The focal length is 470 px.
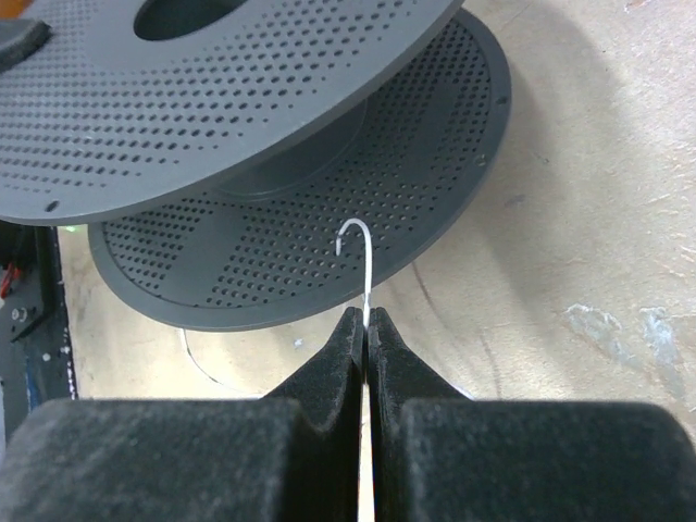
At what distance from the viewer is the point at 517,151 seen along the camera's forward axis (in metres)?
0.209

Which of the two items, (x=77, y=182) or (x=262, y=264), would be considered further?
(x=262, y=264)

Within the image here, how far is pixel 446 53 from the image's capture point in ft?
0.609

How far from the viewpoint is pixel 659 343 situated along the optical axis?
0.166 metres

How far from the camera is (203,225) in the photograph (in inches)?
7.52

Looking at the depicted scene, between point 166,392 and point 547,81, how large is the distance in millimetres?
296

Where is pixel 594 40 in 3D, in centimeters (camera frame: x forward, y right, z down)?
(19.6, 10.5, -9.4)

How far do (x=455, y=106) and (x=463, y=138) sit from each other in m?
0.016

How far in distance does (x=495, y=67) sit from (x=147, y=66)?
0.119 meters

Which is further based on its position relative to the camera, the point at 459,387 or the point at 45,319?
the point at 45,319

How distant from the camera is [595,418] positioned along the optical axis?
0.032m

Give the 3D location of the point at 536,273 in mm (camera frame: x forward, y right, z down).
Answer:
(196, 80, 5)

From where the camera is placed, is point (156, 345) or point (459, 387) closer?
point (459, 387)

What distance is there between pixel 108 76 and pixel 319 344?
0.160 m

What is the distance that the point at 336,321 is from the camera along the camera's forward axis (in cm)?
25.2

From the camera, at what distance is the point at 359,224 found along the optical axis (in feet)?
0.522

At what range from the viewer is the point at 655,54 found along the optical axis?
0.596 ft
